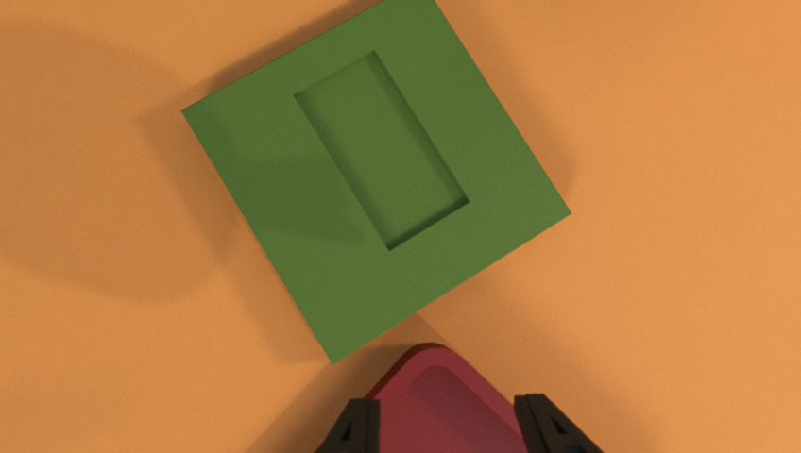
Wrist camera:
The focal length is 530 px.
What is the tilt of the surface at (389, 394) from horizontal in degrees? 0
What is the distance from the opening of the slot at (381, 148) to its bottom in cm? 0.3
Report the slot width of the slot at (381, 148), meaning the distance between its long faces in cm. 3.3
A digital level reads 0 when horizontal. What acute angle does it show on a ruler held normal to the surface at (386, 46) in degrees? 90
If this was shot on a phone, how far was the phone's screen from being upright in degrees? 82
